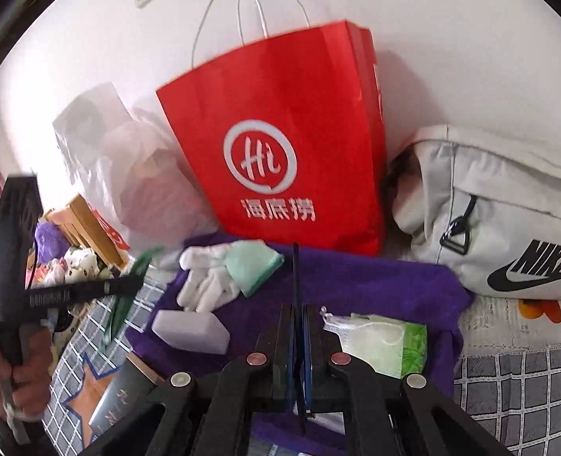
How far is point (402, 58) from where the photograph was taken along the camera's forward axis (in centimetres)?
21.3

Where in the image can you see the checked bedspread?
[530,395]

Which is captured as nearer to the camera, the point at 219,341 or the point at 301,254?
the point at 219,341

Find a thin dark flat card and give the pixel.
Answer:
[296,280]

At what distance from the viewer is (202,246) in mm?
354

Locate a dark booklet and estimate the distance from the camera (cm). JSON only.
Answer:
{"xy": [120, 399], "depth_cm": 16.3}

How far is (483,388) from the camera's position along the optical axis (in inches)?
5.03

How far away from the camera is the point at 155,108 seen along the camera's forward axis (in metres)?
0.390

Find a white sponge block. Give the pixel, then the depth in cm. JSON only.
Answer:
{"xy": [191, 329], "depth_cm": 22.4}

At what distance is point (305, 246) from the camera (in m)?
0.301

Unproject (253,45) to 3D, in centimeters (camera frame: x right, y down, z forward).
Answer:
(-2.7, -16.1, 16.8)

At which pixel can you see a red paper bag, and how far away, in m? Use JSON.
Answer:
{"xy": [286, 146], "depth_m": 0.224}

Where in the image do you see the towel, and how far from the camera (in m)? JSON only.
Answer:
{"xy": [372, 280], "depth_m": 0.255}

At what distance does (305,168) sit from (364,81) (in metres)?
0.101

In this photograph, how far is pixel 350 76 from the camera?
0.160 metres

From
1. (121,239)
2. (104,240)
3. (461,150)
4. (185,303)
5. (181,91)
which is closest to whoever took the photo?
(461,150)

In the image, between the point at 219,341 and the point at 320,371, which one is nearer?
the point at 320,371

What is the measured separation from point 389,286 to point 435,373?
4.41 inches

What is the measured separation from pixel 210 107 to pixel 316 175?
133mm

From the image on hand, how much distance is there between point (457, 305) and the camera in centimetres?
17.5

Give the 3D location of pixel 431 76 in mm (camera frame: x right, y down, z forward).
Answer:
(178, -192, 211)

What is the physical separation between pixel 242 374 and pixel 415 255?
0.263 meters

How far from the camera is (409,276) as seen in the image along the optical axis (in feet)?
0.763
